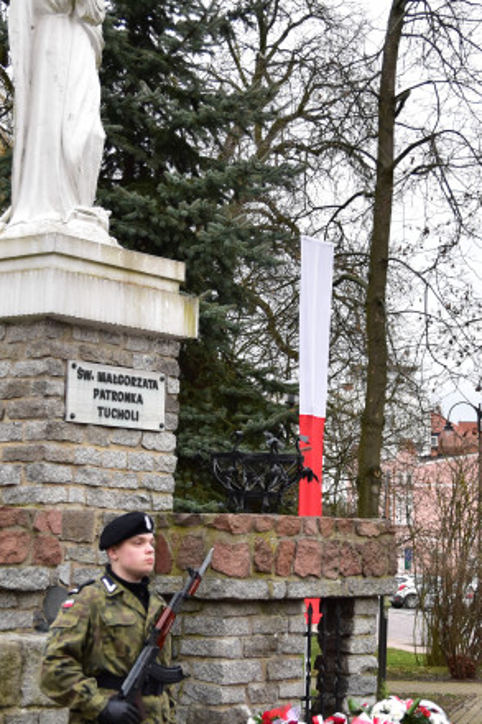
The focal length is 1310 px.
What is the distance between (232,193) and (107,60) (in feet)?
6.75

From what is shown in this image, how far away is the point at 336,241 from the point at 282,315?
150 cm

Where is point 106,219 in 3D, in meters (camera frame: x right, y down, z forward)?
(-0.89, -0.94, 8.69)

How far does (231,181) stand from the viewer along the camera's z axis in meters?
14.2

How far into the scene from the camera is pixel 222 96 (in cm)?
1446

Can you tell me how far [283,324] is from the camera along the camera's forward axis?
19.0 meters

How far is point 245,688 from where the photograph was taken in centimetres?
800

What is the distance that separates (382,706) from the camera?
7238 millimetres

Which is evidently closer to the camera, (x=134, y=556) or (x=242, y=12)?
(x=134, y=556)

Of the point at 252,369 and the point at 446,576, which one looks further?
the point at 446,576

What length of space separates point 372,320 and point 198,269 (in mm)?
3217

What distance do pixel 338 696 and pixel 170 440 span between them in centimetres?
214

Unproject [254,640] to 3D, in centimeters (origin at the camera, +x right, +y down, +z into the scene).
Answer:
(8, 172, 806)

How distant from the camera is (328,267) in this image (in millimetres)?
13039

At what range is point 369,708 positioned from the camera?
8.02 m

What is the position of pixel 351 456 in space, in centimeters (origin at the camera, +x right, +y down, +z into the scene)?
(168, 144, 1998)

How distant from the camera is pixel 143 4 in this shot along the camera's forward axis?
568 inches

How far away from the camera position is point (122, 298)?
27.7 feet

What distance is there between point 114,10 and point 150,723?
36.0 ft

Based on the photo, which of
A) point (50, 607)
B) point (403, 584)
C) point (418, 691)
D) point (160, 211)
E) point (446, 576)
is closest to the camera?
point (50, 607)

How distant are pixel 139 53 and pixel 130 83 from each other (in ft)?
1.23

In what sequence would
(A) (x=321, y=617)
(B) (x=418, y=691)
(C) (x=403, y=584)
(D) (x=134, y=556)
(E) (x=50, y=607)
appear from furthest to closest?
(C) (x=403, y=584)
(B) (x=418, y=691)
(A) (x=321, y=617)
(E) (x=50, y=607)
(D) (x=134, y=556)

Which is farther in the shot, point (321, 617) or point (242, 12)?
point (242, 12)
